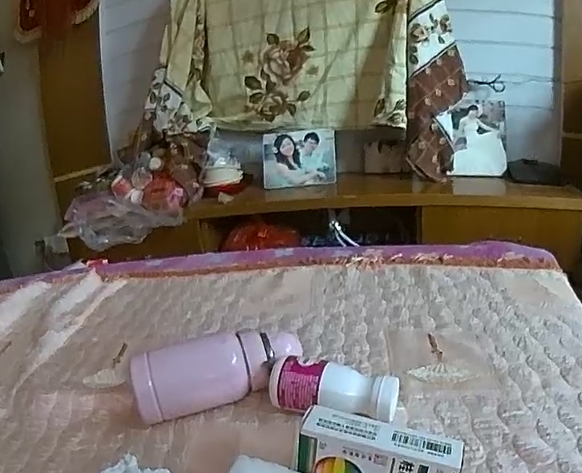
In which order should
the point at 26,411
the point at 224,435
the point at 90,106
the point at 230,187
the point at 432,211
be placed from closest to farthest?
the point at 224,435, the point at 26,411, the point at 432,211, the point at 230,187, the point at 90,106

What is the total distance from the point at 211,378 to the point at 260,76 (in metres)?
1.337

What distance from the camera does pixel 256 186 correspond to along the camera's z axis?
5.375 feet

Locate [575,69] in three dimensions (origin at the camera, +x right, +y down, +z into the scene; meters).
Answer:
(0.907, -0.643, 1.437)

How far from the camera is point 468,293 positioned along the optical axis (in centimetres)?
59.4

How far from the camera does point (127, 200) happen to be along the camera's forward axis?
1.530 metres

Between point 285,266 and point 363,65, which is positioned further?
point 363,65

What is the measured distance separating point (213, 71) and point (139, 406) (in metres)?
1.402

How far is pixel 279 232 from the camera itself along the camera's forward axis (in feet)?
5.089

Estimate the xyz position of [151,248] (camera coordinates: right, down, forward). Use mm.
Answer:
(-440, 20, 1521)

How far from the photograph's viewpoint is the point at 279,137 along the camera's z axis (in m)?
1.610

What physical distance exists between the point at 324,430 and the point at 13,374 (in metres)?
0.476

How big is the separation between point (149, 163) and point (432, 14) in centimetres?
98.0

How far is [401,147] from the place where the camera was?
1634mm

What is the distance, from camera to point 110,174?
64.39 inches

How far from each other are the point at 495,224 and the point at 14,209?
1902 mm

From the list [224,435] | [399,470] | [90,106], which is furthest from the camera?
[90,106]

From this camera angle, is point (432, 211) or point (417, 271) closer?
point (417, 271)

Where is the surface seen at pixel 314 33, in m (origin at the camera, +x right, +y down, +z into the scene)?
(0.042, -0.655, 1.488)

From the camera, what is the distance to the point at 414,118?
4.587ft

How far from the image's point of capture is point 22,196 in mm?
1924

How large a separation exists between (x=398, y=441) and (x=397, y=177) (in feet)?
4.610
